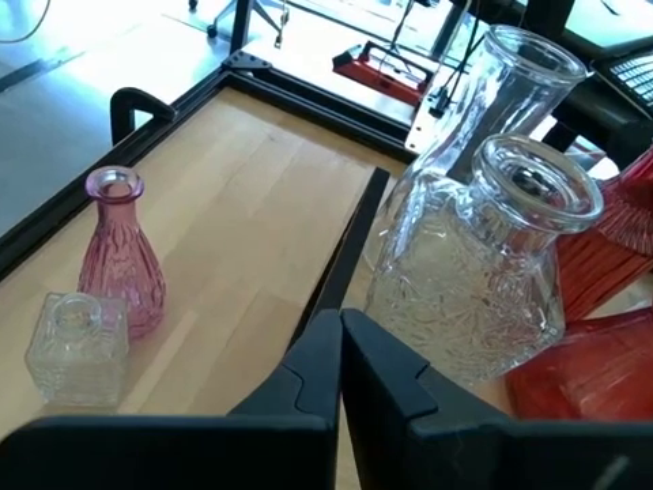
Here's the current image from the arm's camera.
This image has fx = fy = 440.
1. In gripper-forward terms, how far away is the red vase seen at (612, 374) from the tips?
7.1 cm.
2. How far away along the pointing direction is the pink bottle vase seen at (120, 274) from the gripper fingertips?
19.6 cm ahead.
3. Would a move to the left bring the gripper in line with the red vase seen at (612, 374)? (yes/no)
no
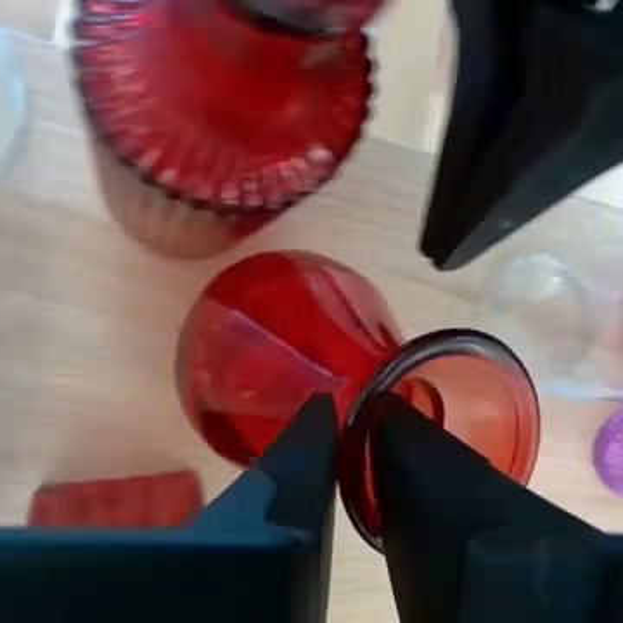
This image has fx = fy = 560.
4. Would a move to the left bring the gripper in line with the smooth red vase seen at (457, 378)? (yes/no)
no
